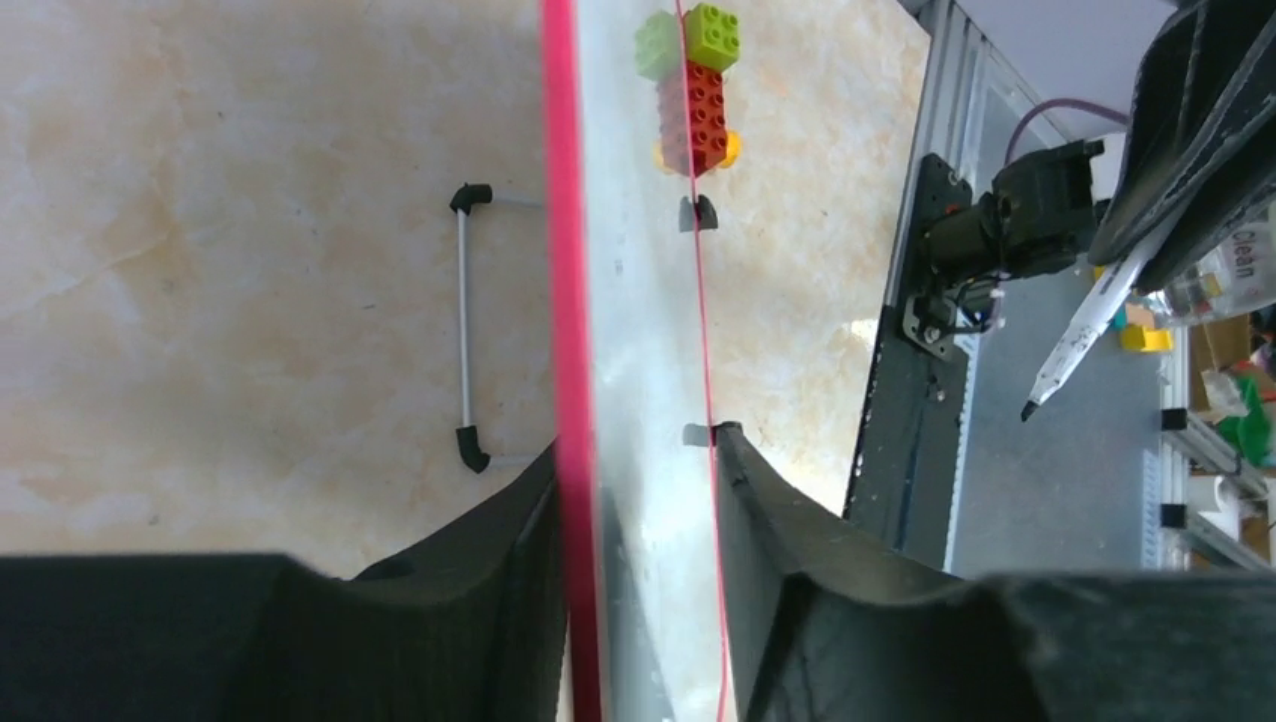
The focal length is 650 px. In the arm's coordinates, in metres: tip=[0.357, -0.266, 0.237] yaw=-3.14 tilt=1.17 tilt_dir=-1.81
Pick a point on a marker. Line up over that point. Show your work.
Marker: pixel (1109, 292)
Going straight down, the gripper lands at: (438, 485)
Offset right in the picture ≈ 0.150 m
Offset up in the picture ≈ 0.054 m
Picture right, in the arm's axes = (cos(yaw), sin(yaw)) = (cos(-3.14), sin(-3.14)) = (-1.000, -0.002)
Picture up, in the arm's axes = (-sin(yaw), cos(yaw)) = (0.002, -1.000)
Move = offset right · picture right + offset up · picture up = 0.150 · (-1.000, -0.002) + 0.054 · (0.002, -1.000) = (-0.150, -0.054) m
Goal = tip + move = (0.357, -0.266) + (-0.150, -0.054) = (0.207, -0.320) m
Distance to move = √((-0.150)² + (-0.054)²) = 0.159 m
Already lined up (within 0.02 m)? 0.159 ≥ 0.02, so no
